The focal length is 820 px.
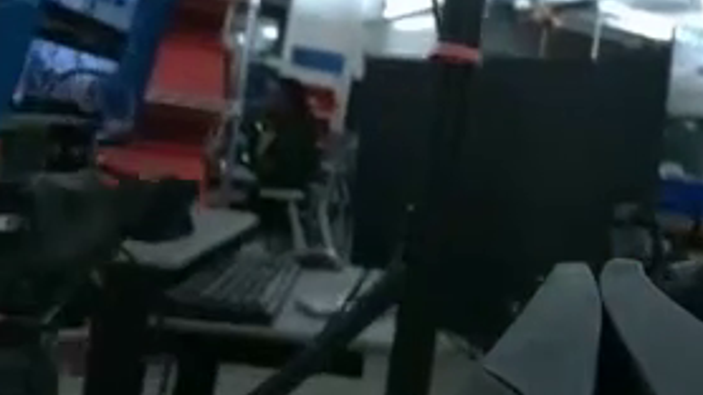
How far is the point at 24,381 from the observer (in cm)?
73.3

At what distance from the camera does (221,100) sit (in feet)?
10.273

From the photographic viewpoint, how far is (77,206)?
0.610m

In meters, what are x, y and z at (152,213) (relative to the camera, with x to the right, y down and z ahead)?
(-0.144, 0.011, 0.664)

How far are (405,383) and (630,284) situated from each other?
2.521 feet

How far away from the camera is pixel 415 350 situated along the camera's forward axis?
0.834 m

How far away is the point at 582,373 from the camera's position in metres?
0.070

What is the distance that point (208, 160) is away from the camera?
313.2cm

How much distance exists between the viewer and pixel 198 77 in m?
3.119

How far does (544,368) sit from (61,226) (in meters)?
0.574

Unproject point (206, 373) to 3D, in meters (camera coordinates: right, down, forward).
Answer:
(-0.194, 0.245, 1.232)

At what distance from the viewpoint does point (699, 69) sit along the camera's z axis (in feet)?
14.839

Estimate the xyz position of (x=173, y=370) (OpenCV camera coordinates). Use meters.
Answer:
(-0.236, 0.238, 1.222)

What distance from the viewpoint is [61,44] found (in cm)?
144.8
